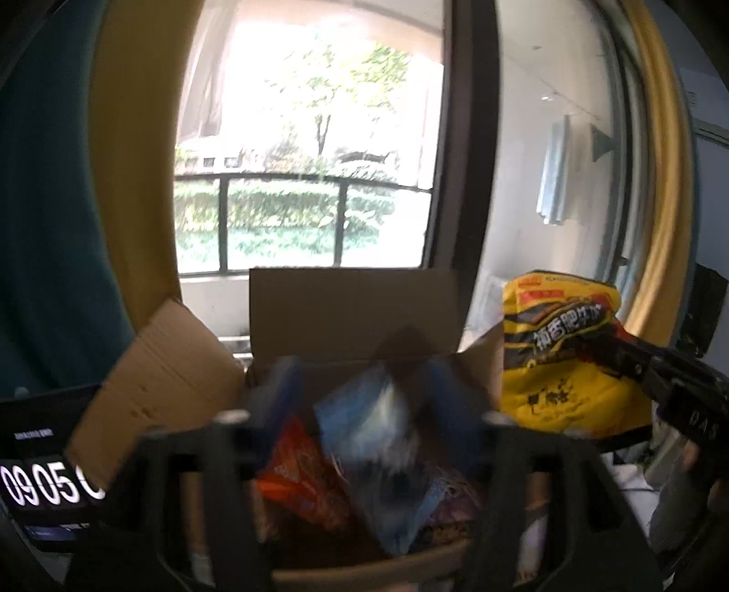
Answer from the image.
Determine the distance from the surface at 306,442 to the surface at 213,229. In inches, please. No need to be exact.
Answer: 62 inches
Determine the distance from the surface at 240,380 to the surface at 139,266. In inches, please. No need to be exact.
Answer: 6 inches
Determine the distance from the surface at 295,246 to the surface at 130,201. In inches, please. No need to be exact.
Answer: 63 inches
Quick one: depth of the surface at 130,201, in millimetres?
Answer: 141 millimetres
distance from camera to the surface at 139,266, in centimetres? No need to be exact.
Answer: 17 centimetres
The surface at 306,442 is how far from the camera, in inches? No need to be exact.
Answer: 9 inches
